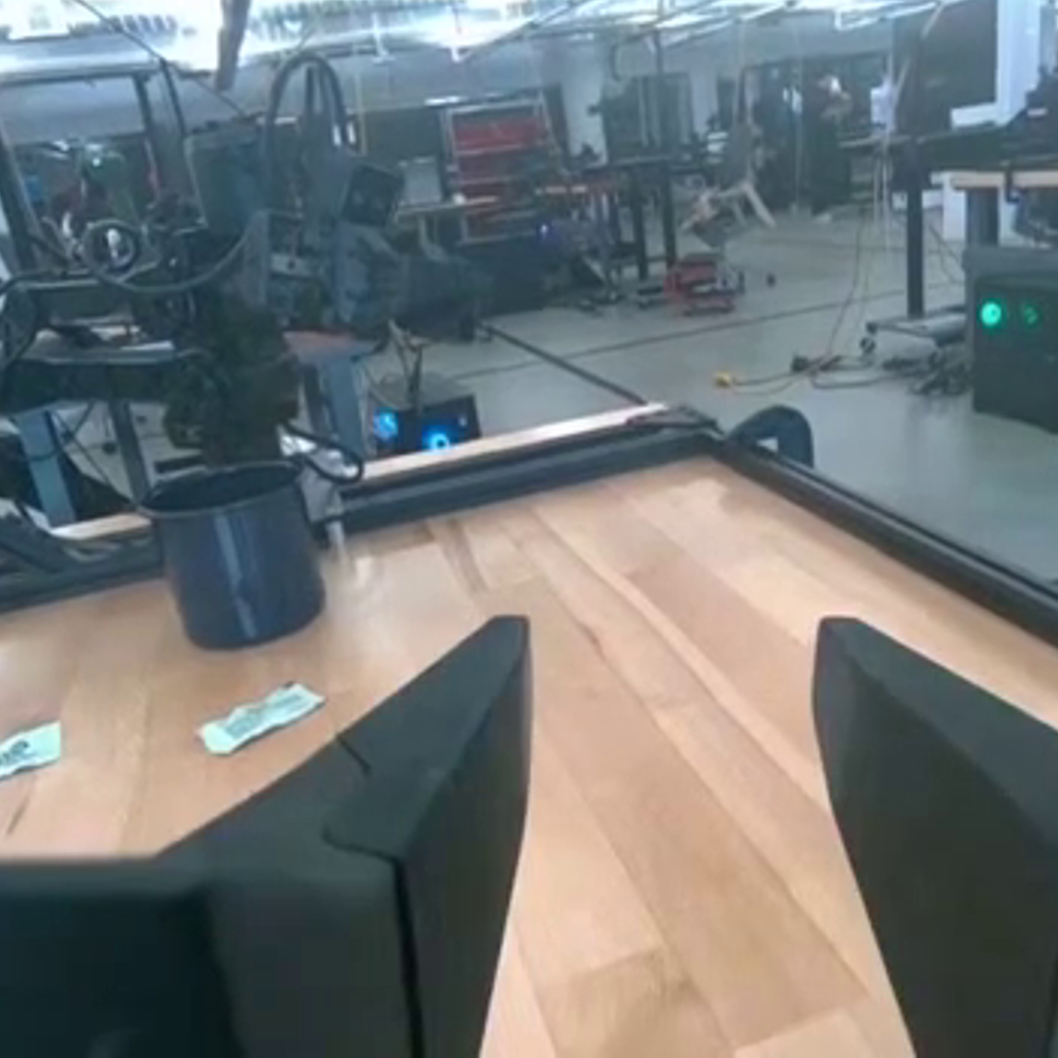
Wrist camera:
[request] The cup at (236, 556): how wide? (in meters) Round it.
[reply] 0.08 m
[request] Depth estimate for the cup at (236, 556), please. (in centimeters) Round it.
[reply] 57 cm
